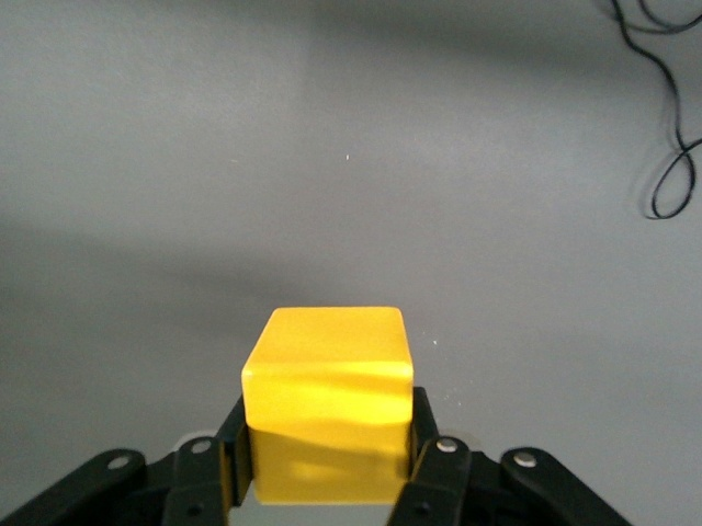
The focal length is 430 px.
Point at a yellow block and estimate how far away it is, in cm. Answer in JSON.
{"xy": [327, 372], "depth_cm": 12.7}
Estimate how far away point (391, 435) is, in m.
0.131
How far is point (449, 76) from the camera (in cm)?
44.0
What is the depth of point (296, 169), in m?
0.469
